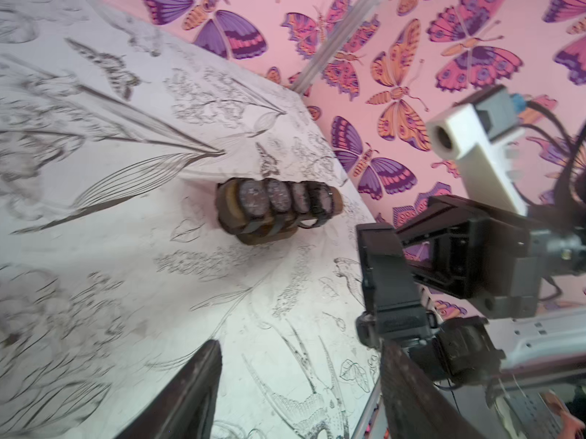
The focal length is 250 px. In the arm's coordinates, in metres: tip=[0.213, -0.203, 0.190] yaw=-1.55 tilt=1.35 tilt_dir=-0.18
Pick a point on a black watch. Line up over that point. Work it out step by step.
Black watch: pixel (318, 189)
Going straight down, the gripper lands at: (149, 421)
Gap right in the picture ~ 0.089 m
Gap up in the picture ~ 0.233 m
Picture right, in the arm's axes = (cos(yaw), sin(yaw)) = (cos(-1.55), sin(-1.55)) = (0.021, -1.000)
Picture up, in the arm's axes = (-sin(yaw), cos(yaw)) = (1.000, 0.021)
Move = gap right * picture right + gap up * picture up = 0.089 * (0.021, -1.000) + 0.233 * (1.000, 0.021) = (0.235, -0.084) m
Target = tip + move = (0.213, -0.203) + (0.235, -0.084) = (0.448, -0.287) m
Distance to move = sqrt(0.235**2 + (-0.084)**2) = 0.250 m
Lined up to begin with (within 0.02 m)? 0.250 >= 0.02, so no
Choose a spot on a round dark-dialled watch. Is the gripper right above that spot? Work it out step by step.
Round dark-dialled watch: pixel (276, 188)
Going straight down, the gripper lands at: (149, 421)
Gap right in the picture ~ 0.027 m
Gap up in the picture ~ 0.193 m
Picture right, in the arm's axes = (cos(yaw), sin(yaw)) = (cos(-1.55), sin(-1.55)) = (0.021, -1.000)
Picture up, in the arm's axes = (-sin(yaw), cos(yaw)) = (1.000, 0.021)
Move = gap right * picture right + gap up * picture up = 0.027 * (0.021, -1.000) + 0.193 * (1.000, 0.021) = (0.194, -0.023) m
Target = tip + move = (0.213, -0.203) + (0.194, -0.023) = (0.407, -0.226) m
Distance to move = sqrt(0.194**2 + (-0.023)**2) = 0.195 m
Lined up (within 0.02 m)? 0.195 >= 0.02, so no
